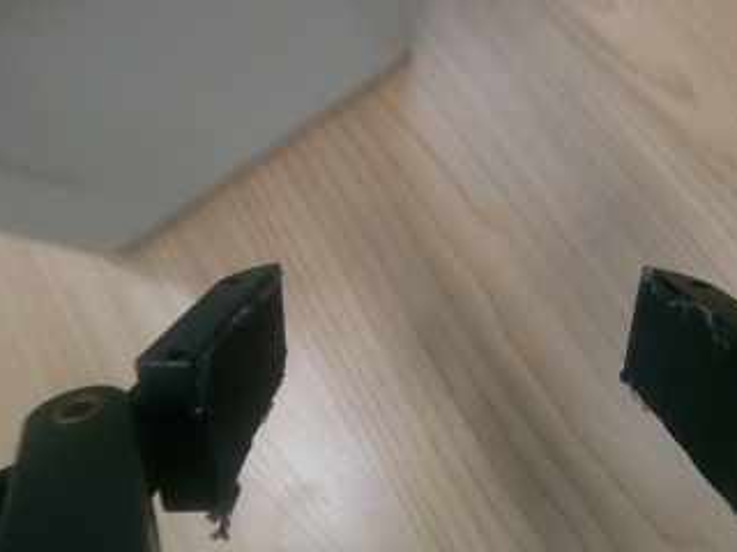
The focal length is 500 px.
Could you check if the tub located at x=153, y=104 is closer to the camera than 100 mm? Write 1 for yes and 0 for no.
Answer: 0
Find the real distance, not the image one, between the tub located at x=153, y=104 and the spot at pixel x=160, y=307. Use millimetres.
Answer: ~87 mm
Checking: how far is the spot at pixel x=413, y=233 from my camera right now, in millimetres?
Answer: ~193 mm
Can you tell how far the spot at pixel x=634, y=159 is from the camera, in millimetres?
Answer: ~186 mm
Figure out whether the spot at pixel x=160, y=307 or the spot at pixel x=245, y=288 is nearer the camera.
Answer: The spot at pixel x=245, y=288
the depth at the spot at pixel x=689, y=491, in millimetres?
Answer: ~165 mm
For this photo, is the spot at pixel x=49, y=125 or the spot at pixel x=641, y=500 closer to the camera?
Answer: The spot at pixel x=49, y=125
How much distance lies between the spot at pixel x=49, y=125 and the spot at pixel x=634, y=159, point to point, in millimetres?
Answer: ~190 mm
